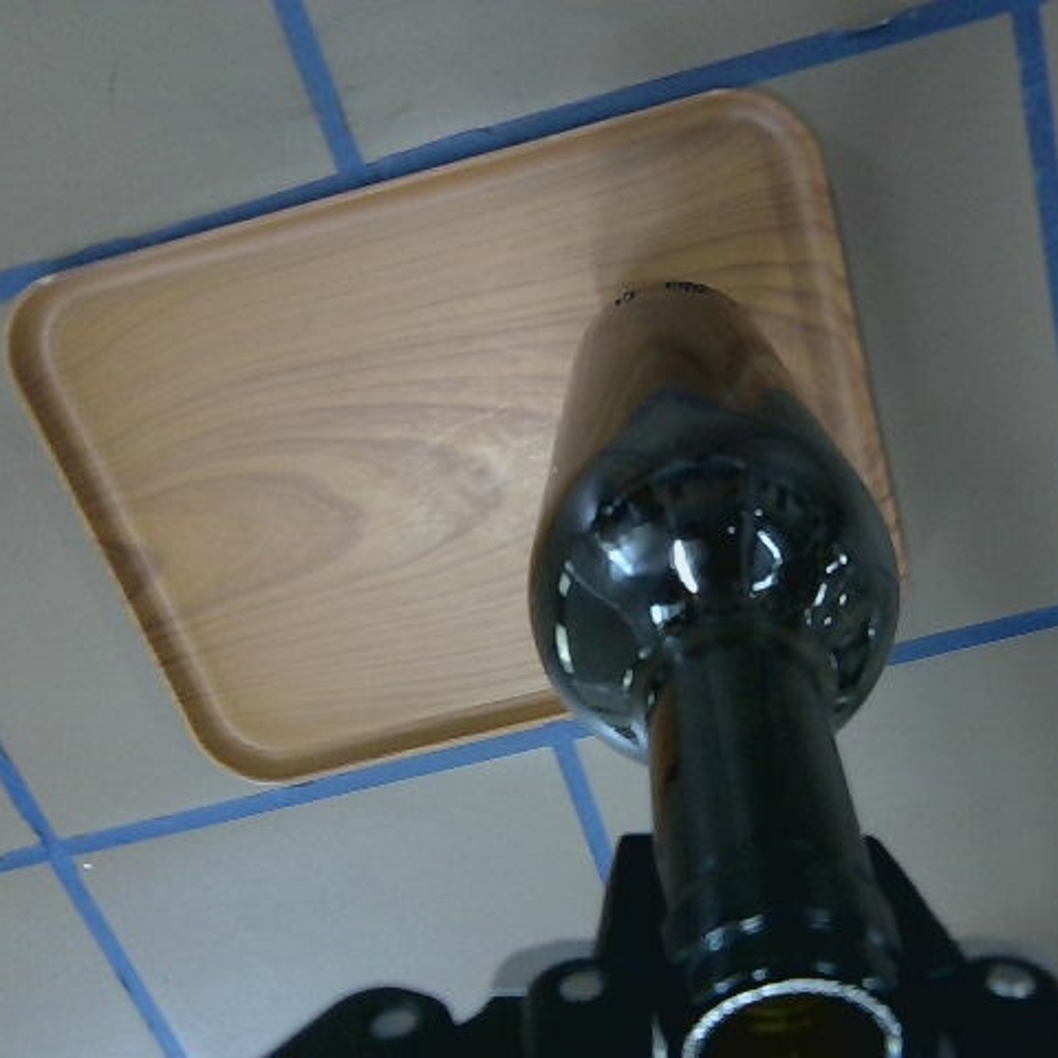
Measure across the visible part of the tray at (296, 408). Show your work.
True size: about 22.7 cm
Edges: (393, 183), (542, 720)
Size in pixels = sqrt((542 - 393)^2 + (720 - 183)^2) = 557 px
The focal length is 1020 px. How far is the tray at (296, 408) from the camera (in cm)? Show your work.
Distance from the camera = focal length * true size / size in pixels = 1020 * 22.7 / 557 = 41.6 cm
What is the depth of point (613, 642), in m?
0.18
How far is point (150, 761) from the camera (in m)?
0.46
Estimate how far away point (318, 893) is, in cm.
48.3
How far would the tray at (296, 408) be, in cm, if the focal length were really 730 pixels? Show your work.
Distance from the camera = focal length * true size / size in pixels = 730 * 22.7 / 557 = 29.8 cm
